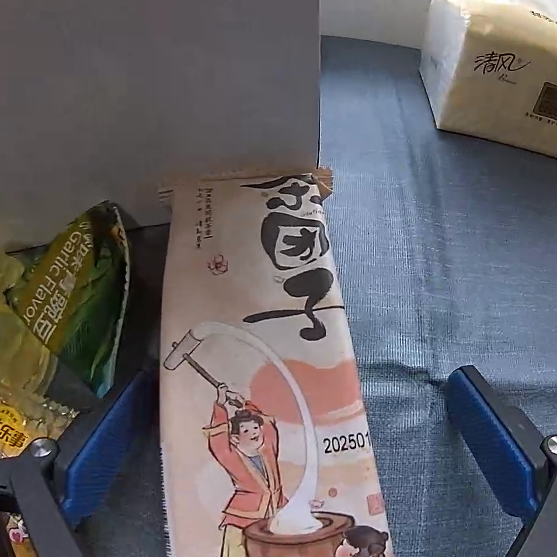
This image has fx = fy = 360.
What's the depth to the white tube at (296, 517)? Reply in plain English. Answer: The camera is separated from the white tube at (296, 517) by 69 millimeters.
